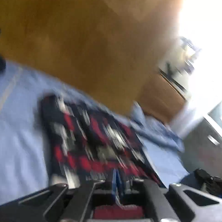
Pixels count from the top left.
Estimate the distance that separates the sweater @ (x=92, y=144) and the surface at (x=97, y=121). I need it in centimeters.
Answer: 8.8 cm
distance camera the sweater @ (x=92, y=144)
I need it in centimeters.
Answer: 37.5 cm
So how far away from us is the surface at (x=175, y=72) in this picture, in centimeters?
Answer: 73.8 cm
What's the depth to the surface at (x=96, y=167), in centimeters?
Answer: 33.0 cm
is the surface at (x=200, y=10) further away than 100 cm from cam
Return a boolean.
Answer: False
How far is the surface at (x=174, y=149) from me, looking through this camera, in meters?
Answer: 0.763 m
